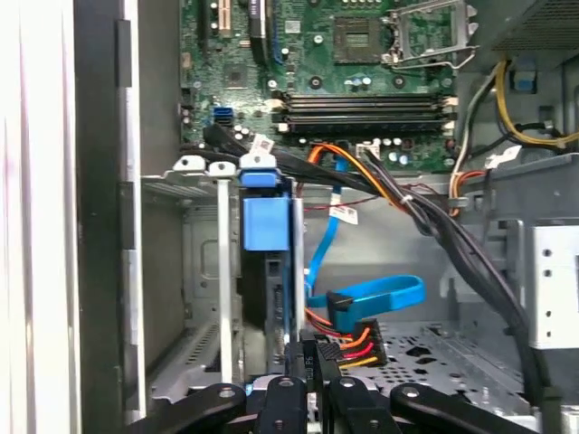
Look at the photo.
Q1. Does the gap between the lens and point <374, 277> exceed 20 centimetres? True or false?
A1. true

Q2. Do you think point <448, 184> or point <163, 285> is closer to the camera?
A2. point <163, 285>

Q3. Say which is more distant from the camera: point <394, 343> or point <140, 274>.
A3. point <394, 343>

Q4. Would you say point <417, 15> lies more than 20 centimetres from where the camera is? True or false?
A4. true

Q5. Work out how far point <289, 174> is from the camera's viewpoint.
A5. around 26.0 centimetres

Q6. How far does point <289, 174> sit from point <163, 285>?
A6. around 12.4 centimetres

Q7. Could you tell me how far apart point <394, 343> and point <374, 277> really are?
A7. around 6.0 centimetres

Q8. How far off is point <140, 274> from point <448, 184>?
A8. around 27.3 centimetres

